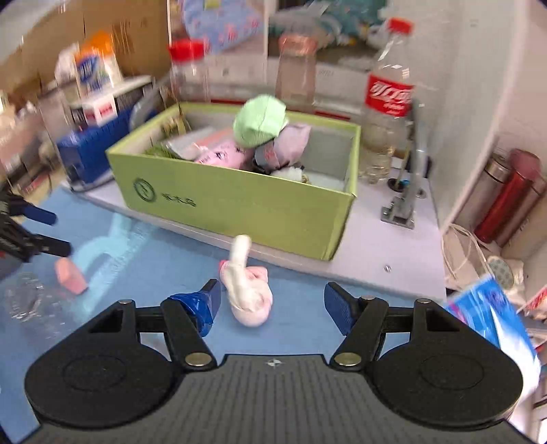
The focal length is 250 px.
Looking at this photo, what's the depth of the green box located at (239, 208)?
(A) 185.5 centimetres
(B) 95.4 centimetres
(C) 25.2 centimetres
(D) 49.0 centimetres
C
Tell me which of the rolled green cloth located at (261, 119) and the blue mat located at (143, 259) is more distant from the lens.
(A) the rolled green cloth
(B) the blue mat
B
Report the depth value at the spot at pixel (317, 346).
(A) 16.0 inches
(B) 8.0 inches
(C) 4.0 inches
B
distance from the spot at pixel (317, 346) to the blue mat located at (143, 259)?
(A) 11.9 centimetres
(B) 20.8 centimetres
B
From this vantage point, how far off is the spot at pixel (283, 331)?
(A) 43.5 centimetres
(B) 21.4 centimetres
B
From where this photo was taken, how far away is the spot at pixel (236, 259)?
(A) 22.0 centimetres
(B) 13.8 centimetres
A
